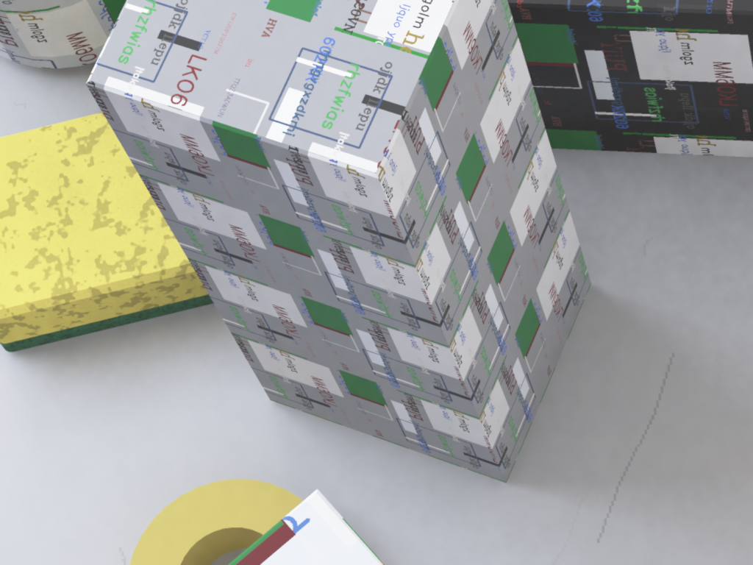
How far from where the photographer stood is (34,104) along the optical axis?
99.1 centimetres

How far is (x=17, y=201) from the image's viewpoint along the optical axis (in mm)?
948

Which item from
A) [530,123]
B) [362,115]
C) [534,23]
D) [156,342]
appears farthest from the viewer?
[156,342]

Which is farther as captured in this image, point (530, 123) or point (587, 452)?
point (587, 452)

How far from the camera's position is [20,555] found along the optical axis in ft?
3.062

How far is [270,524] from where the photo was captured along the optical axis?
903 mm

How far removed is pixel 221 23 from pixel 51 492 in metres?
0.236

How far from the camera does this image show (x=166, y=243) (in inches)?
36.75

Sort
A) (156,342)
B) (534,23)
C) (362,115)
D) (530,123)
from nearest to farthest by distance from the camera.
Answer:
(362,115) < (530,123) < (534,23) < (156,342)

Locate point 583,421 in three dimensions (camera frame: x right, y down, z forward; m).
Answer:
(0.059, 0.040, 0.919)

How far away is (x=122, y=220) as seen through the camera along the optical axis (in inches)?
36.97

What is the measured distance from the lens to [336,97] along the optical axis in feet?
2.406

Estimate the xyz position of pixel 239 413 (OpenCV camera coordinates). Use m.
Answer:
(-0.040, 0.039, 0.939)

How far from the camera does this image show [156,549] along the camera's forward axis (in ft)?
2.973

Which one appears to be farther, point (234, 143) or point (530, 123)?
point (530, 123)

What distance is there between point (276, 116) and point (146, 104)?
32 mm

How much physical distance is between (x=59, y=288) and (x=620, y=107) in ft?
0.562

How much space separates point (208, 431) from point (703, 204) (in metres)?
0.160

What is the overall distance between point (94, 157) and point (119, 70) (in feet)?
0.671

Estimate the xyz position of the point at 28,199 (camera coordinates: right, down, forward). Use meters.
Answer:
(-0.103, -0.025, 0.947)

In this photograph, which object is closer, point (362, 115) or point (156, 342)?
point (362, 115)

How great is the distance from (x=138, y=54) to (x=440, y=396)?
16.0cm

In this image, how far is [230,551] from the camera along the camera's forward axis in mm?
922
